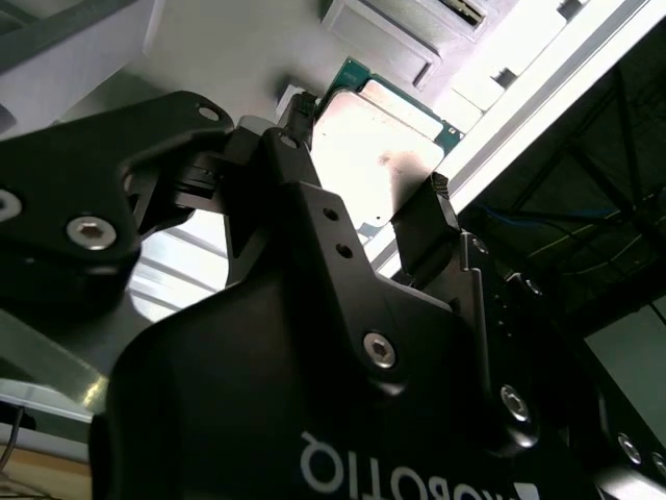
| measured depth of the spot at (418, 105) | 146 millimetres |
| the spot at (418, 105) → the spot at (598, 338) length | 1398 millimetres |
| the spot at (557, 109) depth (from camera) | 228 millimetres |
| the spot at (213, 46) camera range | 201 millimetres |
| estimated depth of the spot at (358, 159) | 151 millimetres |
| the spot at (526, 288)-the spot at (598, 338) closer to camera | the spot at (526, 288) |
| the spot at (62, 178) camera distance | 69 millimetres |
